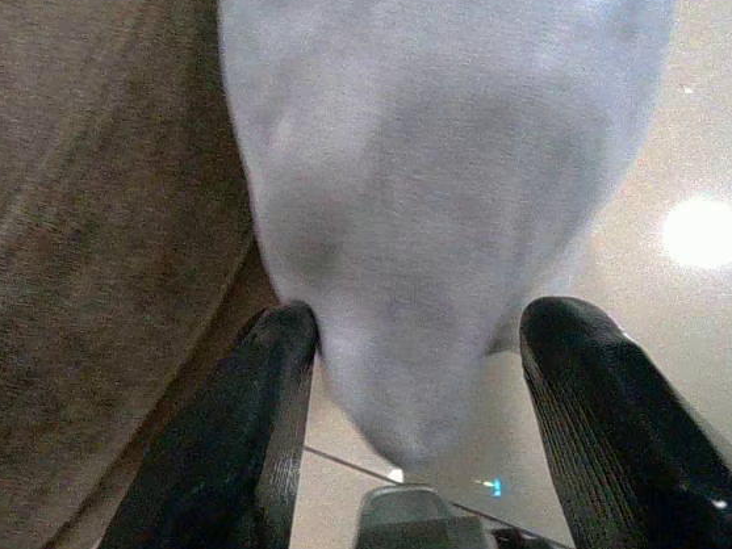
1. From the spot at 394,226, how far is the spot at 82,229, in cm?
10.9 centimetres
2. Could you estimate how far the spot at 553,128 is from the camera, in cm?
8.3 centimetres
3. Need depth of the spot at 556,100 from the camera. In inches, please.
3.3 inches
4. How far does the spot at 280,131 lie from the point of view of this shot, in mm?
102 millimetres
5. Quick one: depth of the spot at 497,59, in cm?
8.2 centimetres
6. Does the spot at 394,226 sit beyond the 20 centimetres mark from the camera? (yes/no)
no
